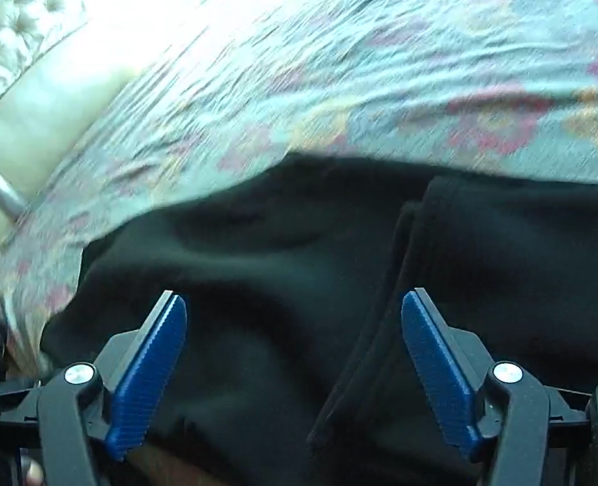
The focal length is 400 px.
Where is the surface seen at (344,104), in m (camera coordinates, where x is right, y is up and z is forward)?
(0.044, 0.132, 0.359)

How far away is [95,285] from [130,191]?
0.799 ft

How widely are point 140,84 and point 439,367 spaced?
1.171 meters

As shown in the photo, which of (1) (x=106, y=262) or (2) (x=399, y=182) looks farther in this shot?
(1) (x=106, y=262)

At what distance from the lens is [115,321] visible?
0.315 m

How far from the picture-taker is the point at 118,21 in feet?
3.794

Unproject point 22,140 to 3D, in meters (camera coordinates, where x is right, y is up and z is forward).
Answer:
(-0.847, 0.286, 0.953)

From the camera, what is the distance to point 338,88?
15.21 inches

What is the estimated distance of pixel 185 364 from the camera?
0.853ft

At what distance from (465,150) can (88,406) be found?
0.836 feet

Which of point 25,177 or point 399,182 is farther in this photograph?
point 25,177

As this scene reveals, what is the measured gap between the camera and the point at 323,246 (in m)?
0.257

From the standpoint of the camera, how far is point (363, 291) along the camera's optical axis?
22.6 centimetres

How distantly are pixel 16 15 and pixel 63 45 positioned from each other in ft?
0.778

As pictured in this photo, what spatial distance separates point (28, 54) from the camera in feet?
3.145

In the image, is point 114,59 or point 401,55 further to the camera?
point 114,59

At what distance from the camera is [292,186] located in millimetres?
304
